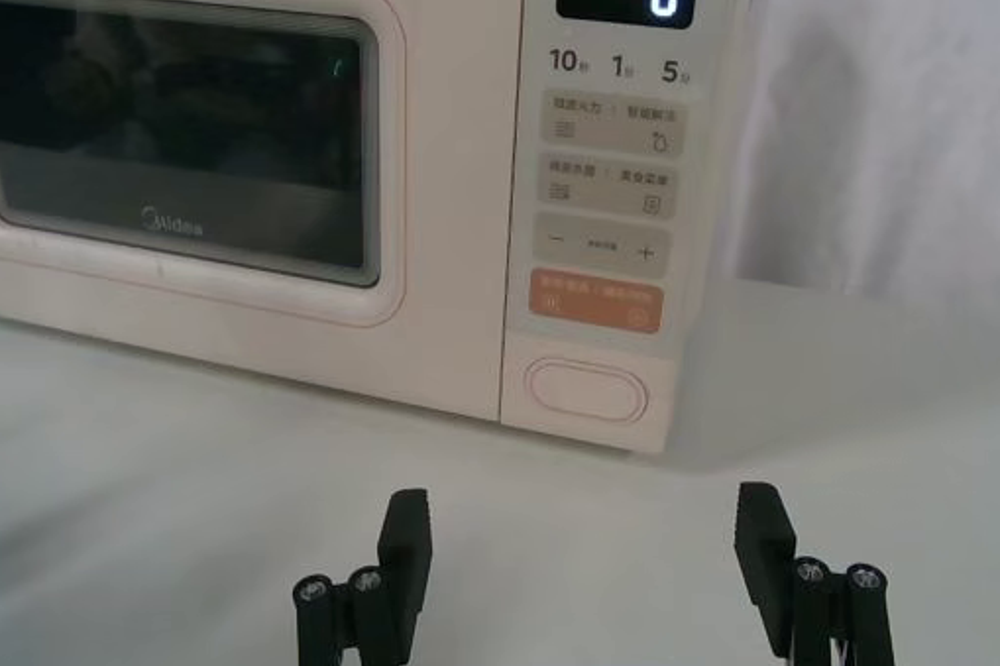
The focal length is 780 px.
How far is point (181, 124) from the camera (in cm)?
36.5
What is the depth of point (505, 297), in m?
0.350
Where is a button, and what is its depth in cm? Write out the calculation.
Location: (586, 391)
Opposite edges: (525, 379), (647, 401)
Size in the image = sqrt((647 - 525)^2 + (401 - 379)^2) = 124 px
True size ≈ 5.7 cm
Distance = focal length * true size / size in the image = 780 * 5.7 / 124 = 35.9 cm
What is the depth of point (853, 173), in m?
0.631
